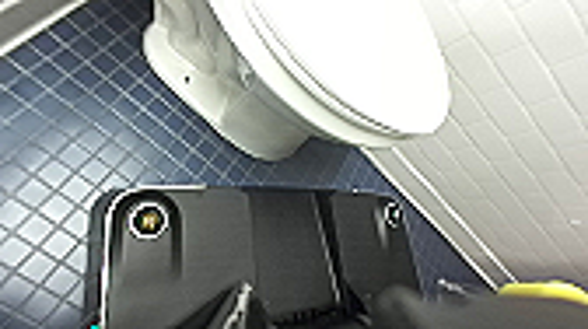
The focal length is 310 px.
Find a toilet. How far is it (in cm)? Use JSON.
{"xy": [292, 71], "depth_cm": 46.7}
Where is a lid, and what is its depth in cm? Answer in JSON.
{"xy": [358, 43], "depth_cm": 52.9}
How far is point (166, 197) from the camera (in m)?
0.497
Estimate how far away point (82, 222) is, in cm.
65.7
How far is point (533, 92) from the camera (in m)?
0.723
